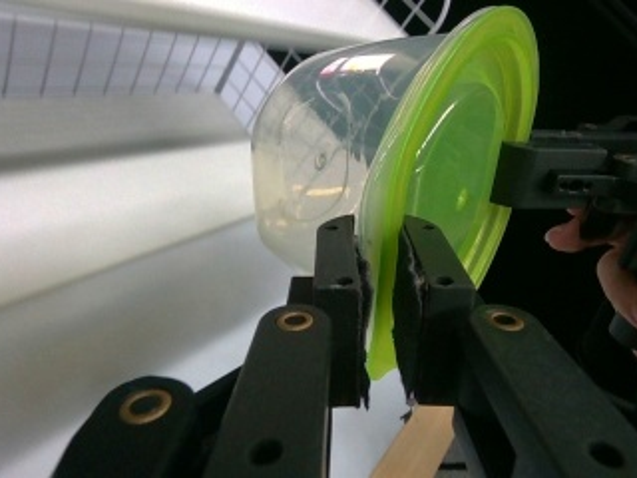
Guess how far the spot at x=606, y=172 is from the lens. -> 16.0 cm from the camera.
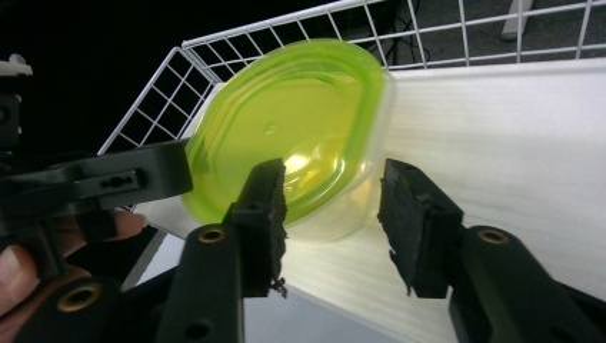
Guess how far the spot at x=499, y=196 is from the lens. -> 14.2 cm from the camera.
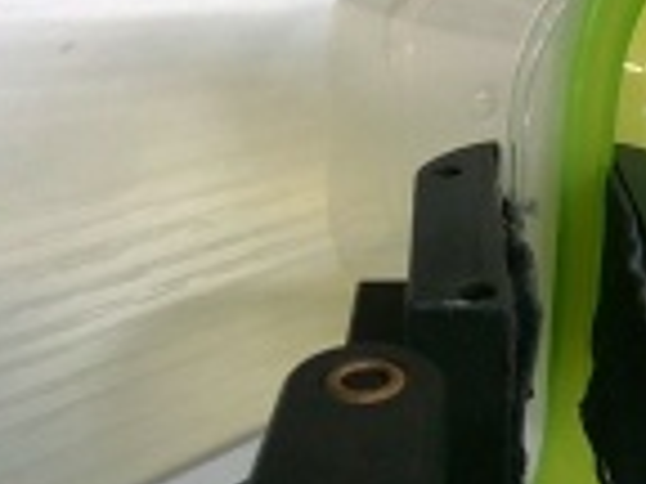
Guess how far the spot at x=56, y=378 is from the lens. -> 15.6 cm from the camera.
